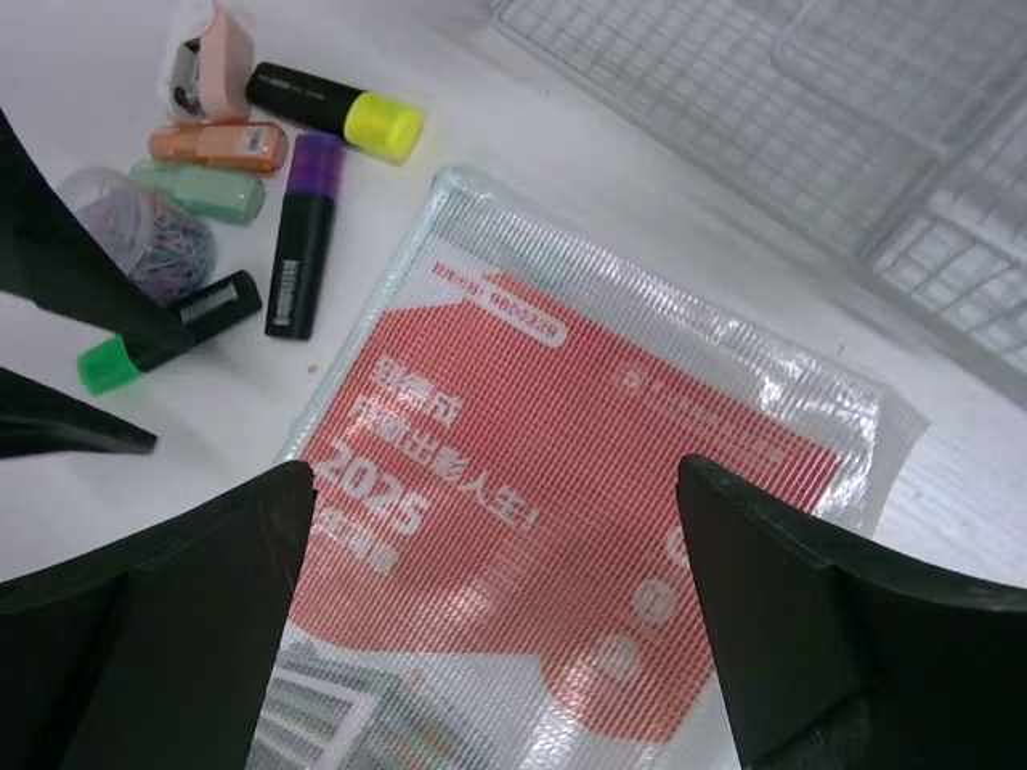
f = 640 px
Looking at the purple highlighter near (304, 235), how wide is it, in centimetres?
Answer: Around 3 centimetres, I'd say.
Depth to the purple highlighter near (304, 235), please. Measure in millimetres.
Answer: I'd estimate 313 millimetres.
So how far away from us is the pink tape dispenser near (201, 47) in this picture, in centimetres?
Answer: The camera is 33 centimetres from the pink tape dispenser near (201, 47).
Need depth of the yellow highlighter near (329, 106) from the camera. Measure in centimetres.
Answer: I'd say 32 centimetres.
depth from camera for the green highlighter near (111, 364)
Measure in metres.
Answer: Depth: 0.33 metres.
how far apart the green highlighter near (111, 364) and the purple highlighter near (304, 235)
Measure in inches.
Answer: It comes to 5 inches.
